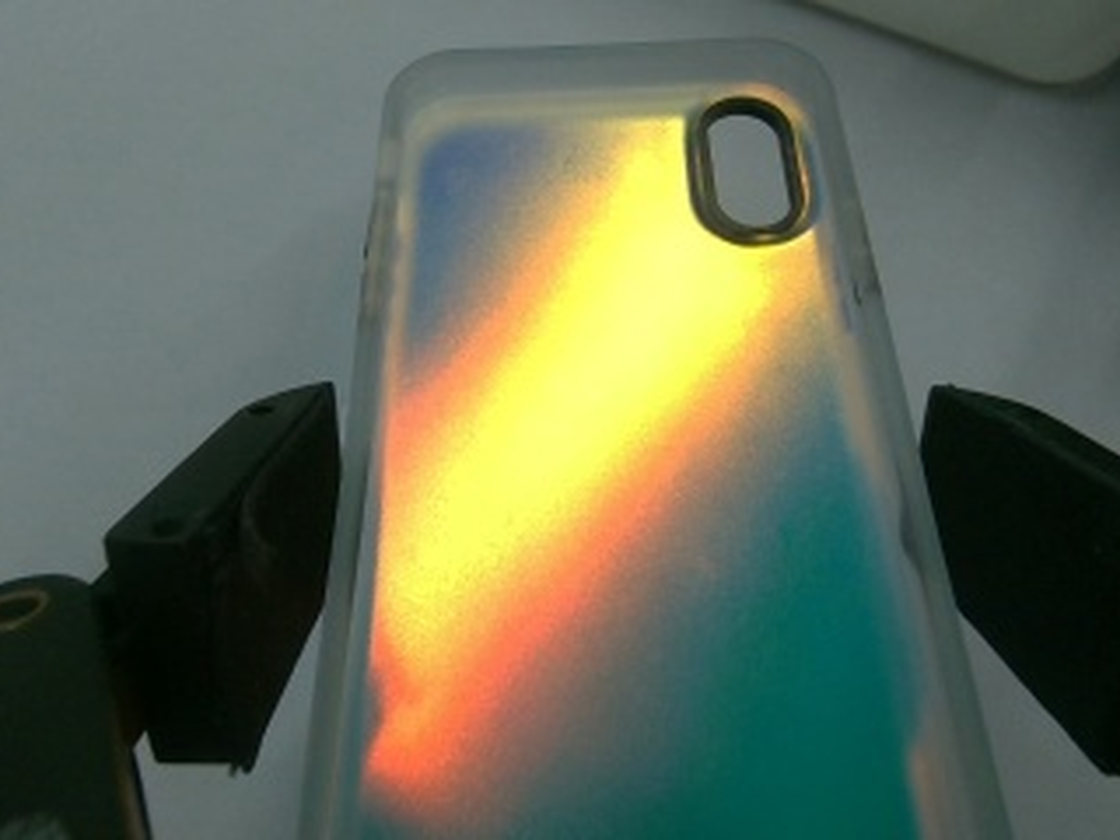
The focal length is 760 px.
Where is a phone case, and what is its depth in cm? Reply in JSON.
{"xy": [645, 656], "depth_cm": 7.9}
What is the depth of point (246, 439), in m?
0.083
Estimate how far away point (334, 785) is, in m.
0.075
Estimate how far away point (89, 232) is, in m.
0.170
